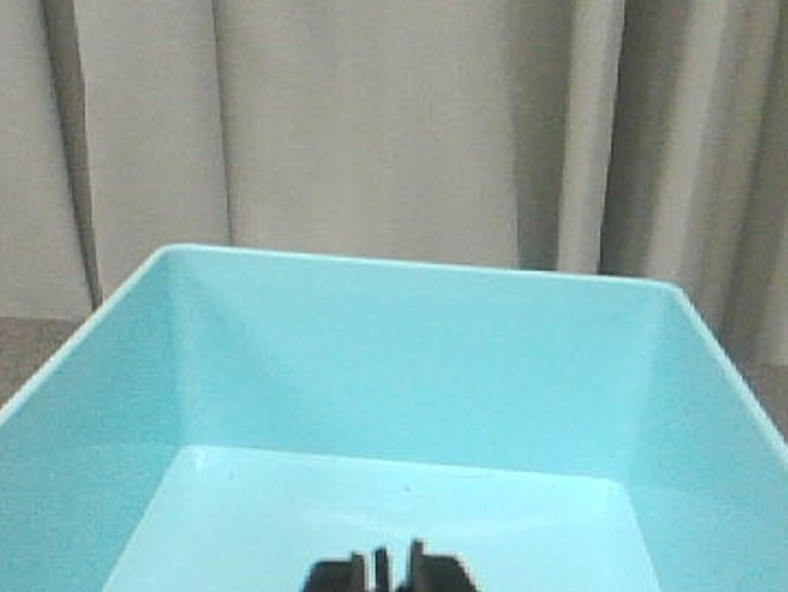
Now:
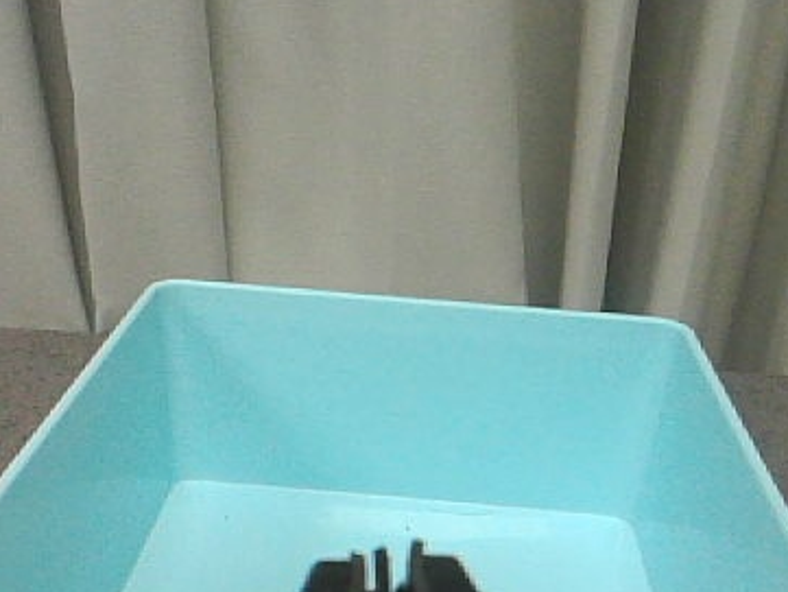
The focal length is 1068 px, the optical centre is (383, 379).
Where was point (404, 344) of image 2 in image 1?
[404, 307]
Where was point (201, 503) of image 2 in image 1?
[205, 466]
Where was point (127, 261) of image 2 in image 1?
[133, 249]
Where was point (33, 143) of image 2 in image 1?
[44, 132]
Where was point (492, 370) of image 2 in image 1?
[489, 333]
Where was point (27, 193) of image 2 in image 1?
[36, 182]
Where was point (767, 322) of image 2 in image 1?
[756, 313]
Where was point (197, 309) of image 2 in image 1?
[200, 273]
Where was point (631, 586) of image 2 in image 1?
[626, 539]
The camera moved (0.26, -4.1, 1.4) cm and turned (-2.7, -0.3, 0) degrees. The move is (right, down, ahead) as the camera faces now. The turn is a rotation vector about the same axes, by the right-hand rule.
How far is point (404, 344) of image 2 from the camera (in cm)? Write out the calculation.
In image 1: (404, 307)
Lens distortion: small
With the camera's turn undone = (404, 307) rotated by (2.7, 0.3, 0) degrees = (410, 256)
Shift in y = 256 - 344 = -88 px
Pixels from centre = 256 - 379 = -123 px
Depth = (focal length * move down - pixels from centre * move ahead) / shift = (1068 * (-4.1) - (-123) * 1.4) / (-88) = (-4378.8 - (-172.2)) / (-88) = -4206.6 / (-88) = 47.8 cm
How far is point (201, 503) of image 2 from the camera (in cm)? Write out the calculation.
In image 1: (205, 466)
Lens distortion: small
With the camera's turn undone = (205, 466) rotated by (2.7, 0.3, 0) degrees = (211, 415)
Shift in y = 415 - 503 = -88 px
Pixels from centre = 415 - 379 = 36 px
Depth = (focal length * move down - pixels from centre * move ahead) / shift = (1068 * (-4.1) - 36 * 1.4) / (-88) = (-4378.8 - 50.4) / (-88) = -4429.2 / (-88) = 50.3 cm
